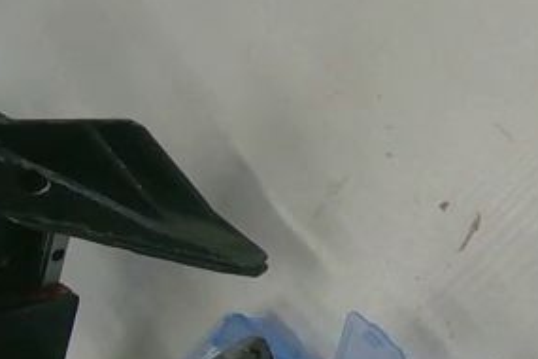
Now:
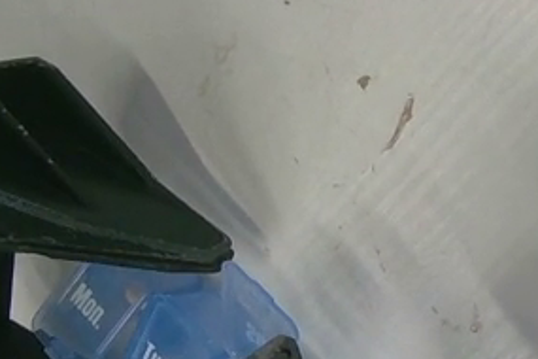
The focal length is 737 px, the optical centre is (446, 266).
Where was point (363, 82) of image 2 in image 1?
[443, 206]
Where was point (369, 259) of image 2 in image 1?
[441, 330]
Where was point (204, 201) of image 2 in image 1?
[308, 294]
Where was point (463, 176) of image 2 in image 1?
[515, 267]
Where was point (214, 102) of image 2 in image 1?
[324, 222]
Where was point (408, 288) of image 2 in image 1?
[471, 349]
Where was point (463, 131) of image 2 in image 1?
[516, 236]
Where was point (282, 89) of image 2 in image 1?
[380, 212]
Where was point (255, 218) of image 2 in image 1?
[350, 304]
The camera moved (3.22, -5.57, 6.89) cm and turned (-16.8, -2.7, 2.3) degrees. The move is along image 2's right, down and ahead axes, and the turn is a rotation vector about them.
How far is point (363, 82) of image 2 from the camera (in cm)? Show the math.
Match in image 1: (443, 206)
Lens distortion: small
With the camera's turn undone = (443, 206) rotated by (16.8, 2.7, -2.3) degrees = (472, -24)
Disparity in x = 472 - 363 = 109 px
Pixels from centre = 472 - 446 = 26 px
Depth = (focal length * move right - pixels from centre * move ahead) / disparity = (737 * 3.22 - 26 * 6.89) / 109 = (2373.14 - 179.14) / 109 = 2194 / 109 = 20.1 cm
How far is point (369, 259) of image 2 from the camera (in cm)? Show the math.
Match in image 1: (441, 330)
Lens distortion: small
With the camera's turn undone = (441, 330) rotated by (16.8, 2.7, -2.3) degrees = (474, 111)
Disparity in y = 111 - 259 = -148 px
Pixels from centre = 111 - 266 = -155 px
Depth = (focal length * move down - pixels from centre * move ahead) / disparity = (737 * (-5.57) - (-155) * 6.89) / (-148) = (-4105.09 - (-1067.95)) / (-148) = -3037.14 / (-148) = 20.5 cm
